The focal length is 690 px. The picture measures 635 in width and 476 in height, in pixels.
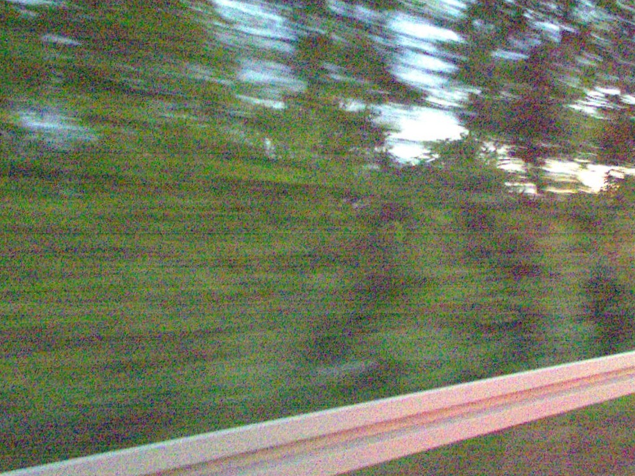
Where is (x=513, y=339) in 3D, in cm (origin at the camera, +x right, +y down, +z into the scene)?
(237, 119, 828)

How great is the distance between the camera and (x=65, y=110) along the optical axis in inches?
177

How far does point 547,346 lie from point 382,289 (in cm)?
232

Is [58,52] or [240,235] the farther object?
[240,235]

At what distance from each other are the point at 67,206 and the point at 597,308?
24.8 feet

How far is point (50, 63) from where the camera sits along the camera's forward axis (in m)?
4.51

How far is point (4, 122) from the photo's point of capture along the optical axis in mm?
4520

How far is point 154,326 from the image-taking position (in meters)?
4.89

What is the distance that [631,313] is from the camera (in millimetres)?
9692

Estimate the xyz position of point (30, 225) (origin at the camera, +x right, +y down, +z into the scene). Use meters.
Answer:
(-1.86, -0.08, 4.52)

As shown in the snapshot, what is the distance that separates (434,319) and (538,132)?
2623 millimetres

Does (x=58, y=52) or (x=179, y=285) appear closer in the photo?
(x=58, y=52)

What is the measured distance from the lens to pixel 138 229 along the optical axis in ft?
17.7

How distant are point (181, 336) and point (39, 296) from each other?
1109mm

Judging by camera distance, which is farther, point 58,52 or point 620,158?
point 620,158

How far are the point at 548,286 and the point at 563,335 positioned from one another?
0.89 meters

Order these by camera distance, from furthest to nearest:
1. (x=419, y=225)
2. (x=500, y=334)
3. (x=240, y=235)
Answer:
(x=500, y=334) > (x=419, y=225) > (x=240, y=235)

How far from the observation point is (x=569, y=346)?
9.82 m

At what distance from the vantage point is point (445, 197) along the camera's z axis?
777cm

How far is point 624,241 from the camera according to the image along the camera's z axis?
1021 cm

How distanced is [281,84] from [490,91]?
2.83 meters

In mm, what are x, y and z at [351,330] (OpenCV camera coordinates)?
(337, 875, 6755)

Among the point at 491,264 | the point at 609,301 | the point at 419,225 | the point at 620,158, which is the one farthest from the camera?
the point at 620,158
